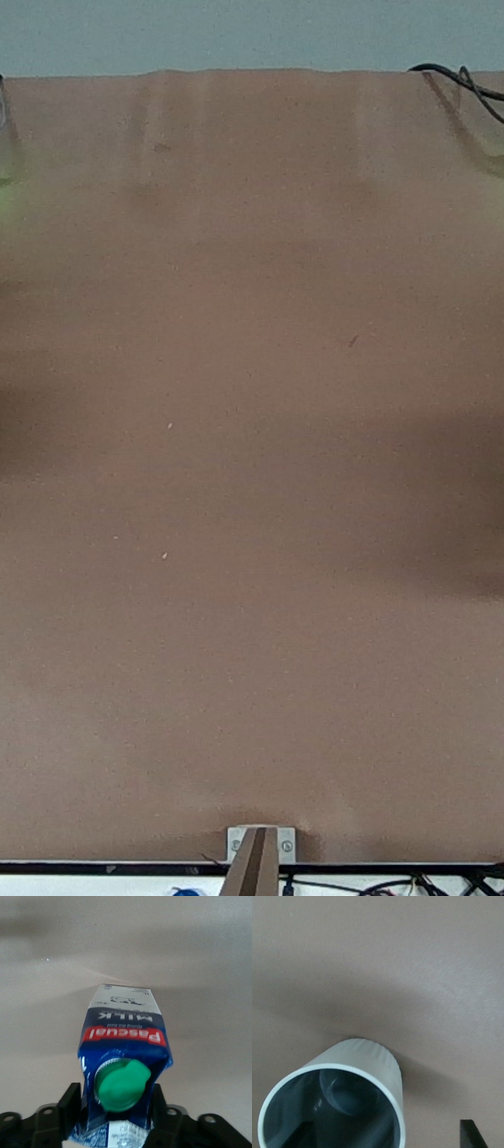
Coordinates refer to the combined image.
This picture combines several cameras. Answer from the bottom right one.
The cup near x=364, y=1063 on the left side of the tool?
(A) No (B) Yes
B
